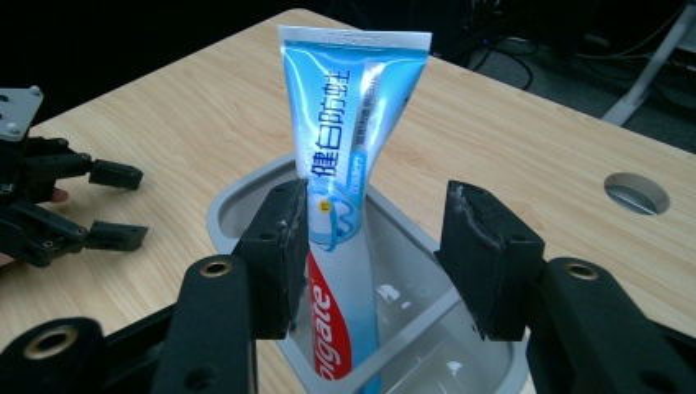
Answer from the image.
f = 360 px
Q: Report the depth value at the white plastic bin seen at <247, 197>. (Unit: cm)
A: 18.9 cm.
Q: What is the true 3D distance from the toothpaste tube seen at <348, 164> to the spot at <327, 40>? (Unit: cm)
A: 4.8 cm.
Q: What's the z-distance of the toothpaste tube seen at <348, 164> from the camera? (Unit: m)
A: 0.135 m.
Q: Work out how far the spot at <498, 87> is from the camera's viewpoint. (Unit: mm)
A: 413 mm.
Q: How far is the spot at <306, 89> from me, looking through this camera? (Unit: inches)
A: 5.4 in.
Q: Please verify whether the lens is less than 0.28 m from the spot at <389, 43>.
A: Yes.
